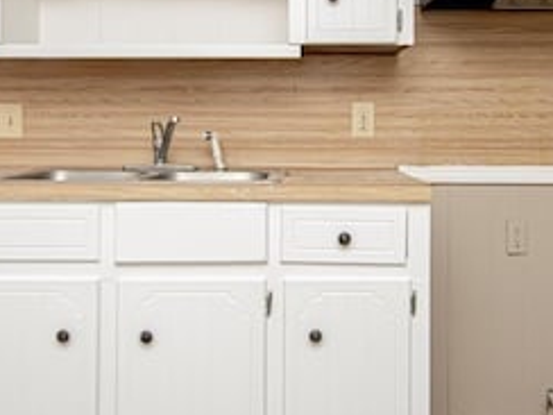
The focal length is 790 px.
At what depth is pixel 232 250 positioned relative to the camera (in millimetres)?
1993

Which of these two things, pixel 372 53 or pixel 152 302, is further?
pixel 372 53

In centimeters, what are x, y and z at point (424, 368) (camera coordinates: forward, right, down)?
(200, 37, 40)

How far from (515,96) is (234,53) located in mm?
972

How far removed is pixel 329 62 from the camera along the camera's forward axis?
8.50ft

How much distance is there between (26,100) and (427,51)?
135cm

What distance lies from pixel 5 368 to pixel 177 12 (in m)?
1.23

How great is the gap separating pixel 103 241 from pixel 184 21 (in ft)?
3.01

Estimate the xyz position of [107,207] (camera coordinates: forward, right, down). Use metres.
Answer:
(2.00, -0.42, 0.00)

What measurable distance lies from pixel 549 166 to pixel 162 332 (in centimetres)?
140

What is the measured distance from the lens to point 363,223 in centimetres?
198

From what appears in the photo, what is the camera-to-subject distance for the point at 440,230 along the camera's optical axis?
2.59 metres

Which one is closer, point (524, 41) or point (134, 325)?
point (134, 325)

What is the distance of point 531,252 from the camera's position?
8.50 ft

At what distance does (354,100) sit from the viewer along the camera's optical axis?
8.54ft

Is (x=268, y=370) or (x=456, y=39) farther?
(x=456, y=39)

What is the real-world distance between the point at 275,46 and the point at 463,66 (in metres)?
0.69

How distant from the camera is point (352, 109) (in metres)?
2.60

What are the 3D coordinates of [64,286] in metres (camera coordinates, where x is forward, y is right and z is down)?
(2.01, -0.53, 0.19)

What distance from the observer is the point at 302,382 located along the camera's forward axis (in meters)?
2.01

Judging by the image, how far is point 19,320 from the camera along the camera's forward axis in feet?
6.64
